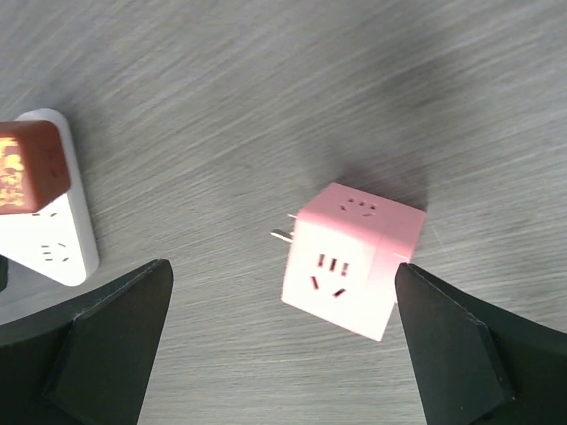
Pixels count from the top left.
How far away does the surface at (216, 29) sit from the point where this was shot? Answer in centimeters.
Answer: 24.4 centimeters
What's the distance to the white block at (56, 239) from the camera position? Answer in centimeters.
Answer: 33.1 centimeters
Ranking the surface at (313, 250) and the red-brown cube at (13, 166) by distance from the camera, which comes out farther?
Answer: the red-brown cube at (13, 166)
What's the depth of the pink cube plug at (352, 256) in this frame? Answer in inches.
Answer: 7.4 inches
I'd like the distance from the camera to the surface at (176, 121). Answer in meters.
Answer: 0.280 meters
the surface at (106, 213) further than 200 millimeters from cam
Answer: yes
